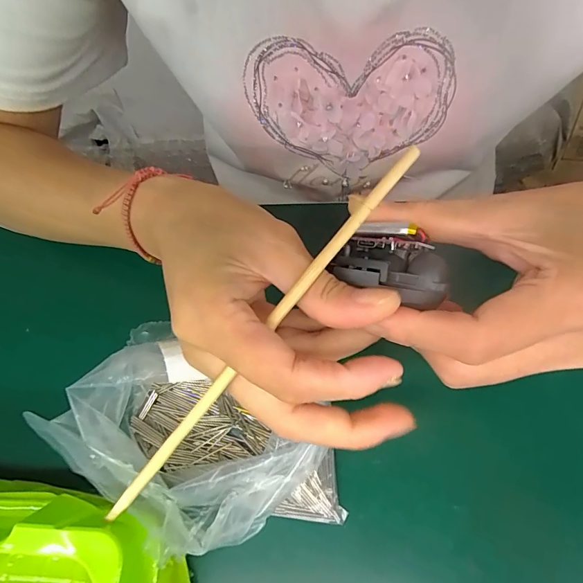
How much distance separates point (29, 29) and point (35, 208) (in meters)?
0.097

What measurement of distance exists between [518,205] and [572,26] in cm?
12.6

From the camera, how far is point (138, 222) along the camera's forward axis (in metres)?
0.198

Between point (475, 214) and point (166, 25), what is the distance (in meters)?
0.189

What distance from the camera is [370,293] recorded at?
145 mm

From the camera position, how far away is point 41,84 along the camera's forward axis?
0.248 metres

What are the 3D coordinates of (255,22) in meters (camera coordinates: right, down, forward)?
(-0.019, -0.147, 0.215)

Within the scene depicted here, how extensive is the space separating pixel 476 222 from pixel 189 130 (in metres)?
0.812

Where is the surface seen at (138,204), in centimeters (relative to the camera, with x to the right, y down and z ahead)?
(-7.6, -4.3, 19.6)

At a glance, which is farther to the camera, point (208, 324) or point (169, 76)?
point (169, 76)

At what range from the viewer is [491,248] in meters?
0.169

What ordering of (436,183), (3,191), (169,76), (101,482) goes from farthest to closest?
(169,76) → (436,183) → (3,191) → (101,482)

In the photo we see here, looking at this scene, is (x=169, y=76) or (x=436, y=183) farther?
(x=169, y=76)

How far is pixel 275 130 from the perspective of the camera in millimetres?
267

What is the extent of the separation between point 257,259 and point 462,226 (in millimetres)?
88

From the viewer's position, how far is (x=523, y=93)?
24.6 cm

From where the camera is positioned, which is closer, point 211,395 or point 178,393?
point 211,395

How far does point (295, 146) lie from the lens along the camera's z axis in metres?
0.279

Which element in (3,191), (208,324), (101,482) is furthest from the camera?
(3,191)

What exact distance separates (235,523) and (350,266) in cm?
12.2

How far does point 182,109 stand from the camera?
84.2 centimetres

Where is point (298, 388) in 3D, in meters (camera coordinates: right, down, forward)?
(0.002, 0.033, 0.137)

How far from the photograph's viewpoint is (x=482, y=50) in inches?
8.61
